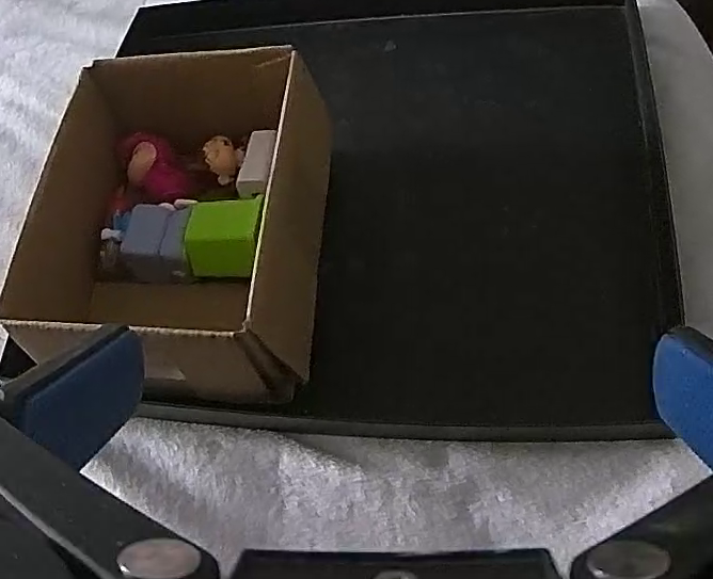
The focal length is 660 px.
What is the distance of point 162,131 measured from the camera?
1.379 feet

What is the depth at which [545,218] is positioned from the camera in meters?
0.38

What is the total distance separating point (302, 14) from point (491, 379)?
12.82 inches

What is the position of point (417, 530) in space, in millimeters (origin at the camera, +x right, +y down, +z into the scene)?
(29, 121, 317)

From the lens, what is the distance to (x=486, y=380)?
1.127ft

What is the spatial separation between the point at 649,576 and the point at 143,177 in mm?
403

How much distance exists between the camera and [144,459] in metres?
0.36

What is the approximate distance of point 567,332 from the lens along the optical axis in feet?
1.12

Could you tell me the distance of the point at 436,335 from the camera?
14.33 inches

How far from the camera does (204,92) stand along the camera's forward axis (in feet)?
1.30

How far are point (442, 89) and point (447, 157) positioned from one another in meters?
0.06

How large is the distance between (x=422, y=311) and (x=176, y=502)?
17.4cm

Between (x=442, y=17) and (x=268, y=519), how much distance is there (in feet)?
1.25

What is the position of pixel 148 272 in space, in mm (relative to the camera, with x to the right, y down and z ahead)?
(-124, -7, 389)

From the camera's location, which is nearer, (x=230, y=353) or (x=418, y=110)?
(x=230, y=353)

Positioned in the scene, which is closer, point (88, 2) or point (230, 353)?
point (230, 353)

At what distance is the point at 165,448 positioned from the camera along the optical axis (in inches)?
14.41

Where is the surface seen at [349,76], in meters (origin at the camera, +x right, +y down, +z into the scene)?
(-0.005, -0.157, 0.477)

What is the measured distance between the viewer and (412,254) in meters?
0.39

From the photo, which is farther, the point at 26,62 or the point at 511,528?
the point at 26,62

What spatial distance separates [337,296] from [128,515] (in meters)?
0.32
